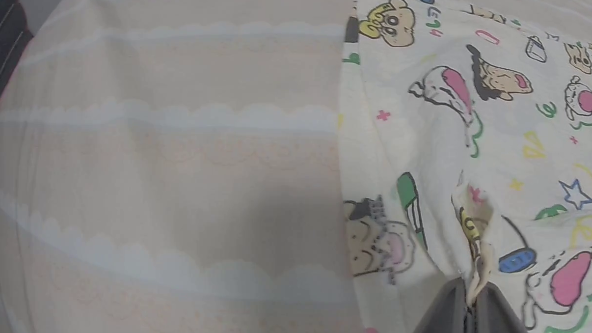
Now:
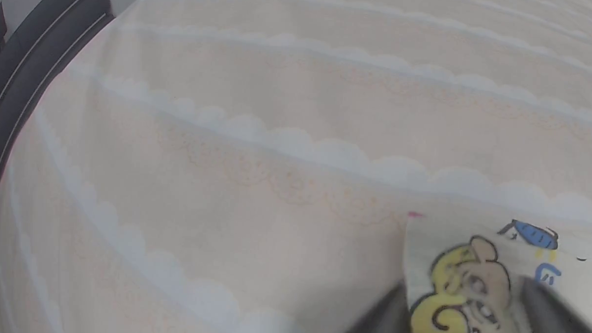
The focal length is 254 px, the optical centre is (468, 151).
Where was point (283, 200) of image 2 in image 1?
out of view
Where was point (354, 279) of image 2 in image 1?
[332, 9]
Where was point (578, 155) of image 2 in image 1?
out of view
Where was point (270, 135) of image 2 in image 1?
out of view
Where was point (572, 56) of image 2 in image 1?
out of view
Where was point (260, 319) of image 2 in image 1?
[287, 25]
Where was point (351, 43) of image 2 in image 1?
out of view
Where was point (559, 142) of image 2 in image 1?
out of view
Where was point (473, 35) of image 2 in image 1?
out of view
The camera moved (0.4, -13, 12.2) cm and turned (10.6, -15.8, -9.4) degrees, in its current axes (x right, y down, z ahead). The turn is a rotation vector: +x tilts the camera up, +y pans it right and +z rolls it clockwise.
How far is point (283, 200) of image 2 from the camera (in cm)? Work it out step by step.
In image 1: out of view, so can't triangulate
Depth: about 8.9 cm
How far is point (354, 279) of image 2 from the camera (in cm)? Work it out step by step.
In image 1: (332, 9)
Lens distortion: too large to triangulate
Depth: about 7.9 cm
